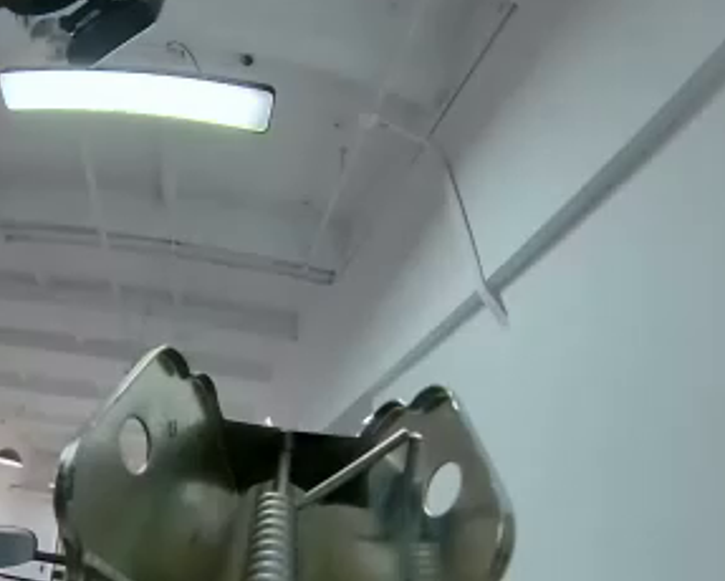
How far does the surface at x=279, y=304 lie from the point of view of this shot? Answer: about 3.98 meters
Out of the surface at x=337, y=314 and the surface at x=491, y=359, which is closer in? Answer: the surface at x=491, y=359
Say which is more distant from the camera: the surface at x=18, y=304 or the surface at x=157, y=155. Answer: the surface at x=18, y=304
Determine the distance from the surface at x=157, y=155 to the surface at x=11, y=317. Answer: about 3.45 meters
Camera-wise, the surface at x=39, y=241 or the surface at x=11, y=317, which is closer? Answer: the surface at x=39, y=241
